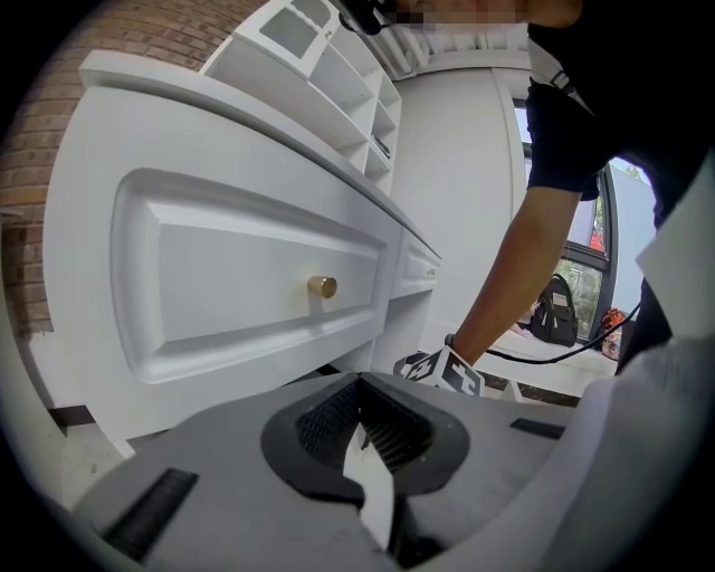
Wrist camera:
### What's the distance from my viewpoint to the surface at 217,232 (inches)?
3.7

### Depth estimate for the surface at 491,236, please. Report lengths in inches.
36.8

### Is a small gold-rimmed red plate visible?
nope

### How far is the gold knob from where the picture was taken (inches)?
6.6

